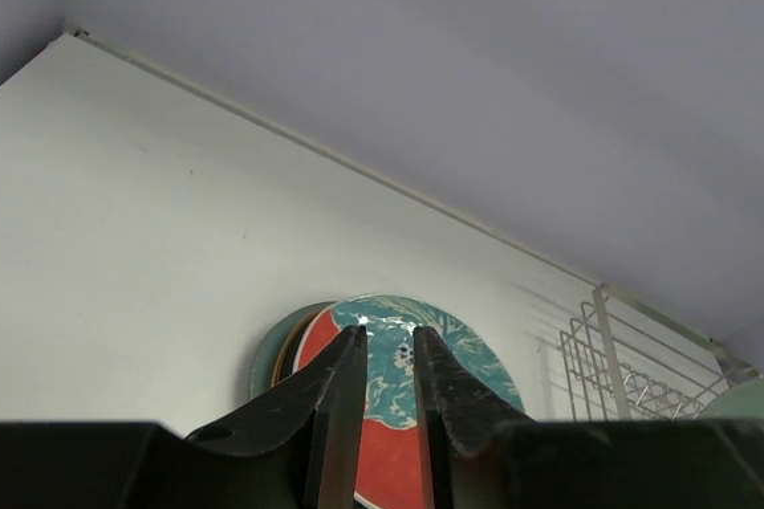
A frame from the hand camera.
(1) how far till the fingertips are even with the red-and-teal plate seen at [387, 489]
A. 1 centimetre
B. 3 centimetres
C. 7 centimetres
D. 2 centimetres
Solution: B
